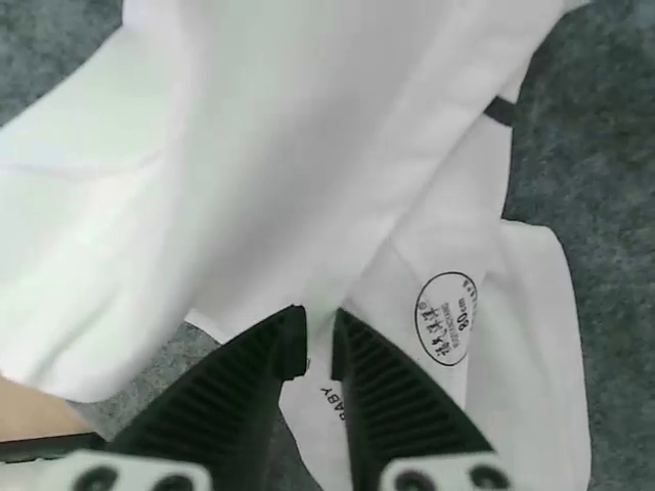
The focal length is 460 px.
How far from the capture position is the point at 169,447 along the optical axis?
0.081m

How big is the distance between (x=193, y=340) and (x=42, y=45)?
92 mm

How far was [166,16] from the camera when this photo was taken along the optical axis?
0.121 m

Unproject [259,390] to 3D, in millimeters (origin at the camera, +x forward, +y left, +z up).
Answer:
(99, 17, -31)

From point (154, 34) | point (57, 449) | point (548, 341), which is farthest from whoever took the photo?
point (57, 449)

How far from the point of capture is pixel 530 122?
0.413 ft

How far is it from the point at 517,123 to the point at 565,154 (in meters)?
0.016

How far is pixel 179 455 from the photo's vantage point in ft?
0.264

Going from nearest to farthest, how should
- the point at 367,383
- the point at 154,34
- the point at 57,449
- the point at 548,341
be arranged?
the point at 367,383
the point at 154,34
the point at 548,341
the point at 57,449

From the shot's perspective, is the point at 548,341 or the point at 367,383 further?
the point at 548,341

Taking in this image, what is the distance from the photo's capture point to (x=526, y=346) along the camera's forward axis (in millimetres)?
146

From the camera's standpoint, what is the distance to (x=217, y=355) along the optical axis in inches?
4.18

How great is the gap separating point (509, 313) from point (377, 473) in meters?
0.081

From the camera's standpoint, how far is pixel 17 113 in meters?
0.130

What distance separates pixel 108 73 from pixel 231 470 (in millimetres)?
107

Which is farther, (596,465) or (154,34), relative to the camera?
(596,465)

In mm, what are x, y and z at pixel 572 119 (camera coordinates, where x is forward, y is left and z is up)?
(125, -64, 34)

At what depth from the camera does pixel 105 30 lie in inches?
4.82

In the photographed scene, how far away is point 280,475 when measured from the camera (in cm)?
16.3

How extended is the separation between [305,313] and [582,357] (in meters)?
0.090

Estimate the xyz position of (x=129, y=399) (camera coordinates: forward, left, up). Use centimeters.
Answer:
(15.3, 6.9, -5.1)

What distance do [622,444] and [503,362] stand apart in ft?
0.177

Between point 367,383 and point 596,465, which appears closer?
point 367,383
